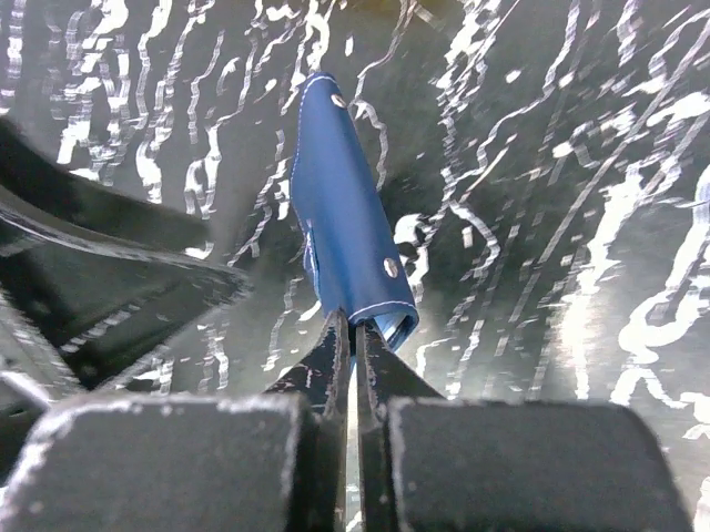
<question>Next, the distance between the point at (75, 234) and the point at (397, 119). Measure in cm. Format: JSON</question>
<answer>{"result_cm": 17.9}</answer>
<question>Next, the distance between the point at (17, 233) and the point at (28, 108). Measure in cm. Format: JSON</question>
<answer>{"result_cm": 34.2}</answer>
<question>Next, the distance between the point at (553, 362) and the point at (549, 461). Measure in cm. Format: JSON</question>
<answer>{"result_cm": 21.5}</answer>
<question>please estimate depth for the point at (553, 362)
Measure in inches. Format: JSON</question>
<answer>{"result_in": 8.9}</answer>
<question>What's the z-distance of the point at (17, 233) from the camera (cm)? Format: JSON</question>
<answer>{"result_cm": 14.0}</answer>
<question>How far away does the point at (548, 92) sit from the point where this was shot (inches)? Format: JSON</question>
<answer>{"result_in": 8.9}</answer>
